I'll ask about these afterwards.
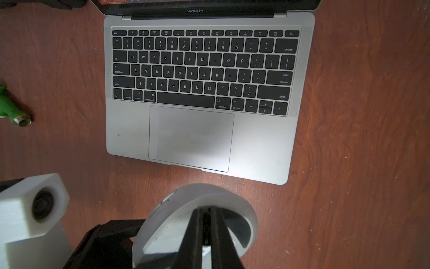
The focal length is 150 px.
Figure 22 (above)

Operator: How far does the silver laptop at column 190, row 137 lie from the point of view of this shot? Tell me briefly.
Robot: 0.241 meters.
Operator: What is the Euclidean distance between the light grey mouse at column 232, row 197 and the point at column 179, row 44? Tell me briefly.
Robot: ~0.212 meters
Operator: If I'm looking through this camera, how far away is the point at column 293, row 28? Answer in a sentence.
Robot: It's about 0.197 meters away.
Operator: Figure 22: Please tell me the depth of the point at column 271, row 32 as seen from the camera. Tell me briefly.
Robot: Around 0.201 meters.
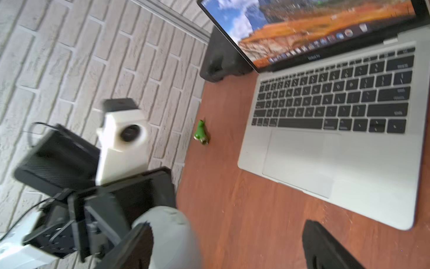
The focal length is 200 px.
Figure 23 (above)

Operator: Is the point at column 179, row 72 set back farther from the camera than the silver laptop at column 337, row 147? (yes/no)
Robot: yes
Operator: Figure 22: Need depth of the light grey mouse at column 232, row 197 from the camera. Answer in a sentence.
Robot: The depth is 0.106 meters.
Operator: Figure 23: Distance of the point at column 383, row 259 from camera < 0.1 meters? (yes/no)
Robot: no
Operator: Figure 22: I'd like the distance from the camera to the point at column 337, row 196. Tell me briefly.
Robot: 0.220 meters from the camera.
